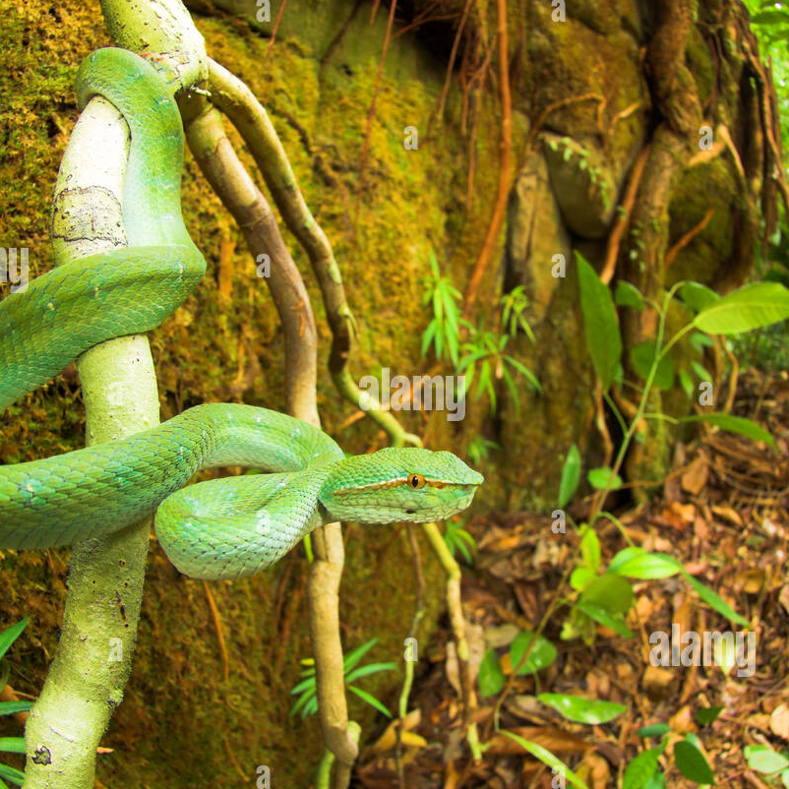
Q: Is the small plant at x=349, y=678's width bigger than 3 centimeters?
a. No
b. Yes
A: b. Yes
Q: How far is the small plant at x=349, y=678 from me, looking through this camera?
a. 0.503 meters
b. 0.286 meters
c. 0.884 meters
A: a. 0.503 meters
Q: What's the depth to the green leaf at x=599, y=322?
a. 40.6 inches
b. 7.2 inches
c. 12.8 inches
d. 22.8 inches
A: d. 22.8 inches
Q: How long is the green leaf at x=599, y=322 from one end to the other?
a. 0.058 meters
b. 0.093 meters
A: b. 0.093 meters
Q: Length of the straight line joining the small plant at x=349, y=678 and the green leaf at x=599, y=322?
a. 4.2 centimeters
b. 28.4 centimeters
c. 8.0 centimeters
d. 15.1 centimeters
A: b. 28.4 centimeters
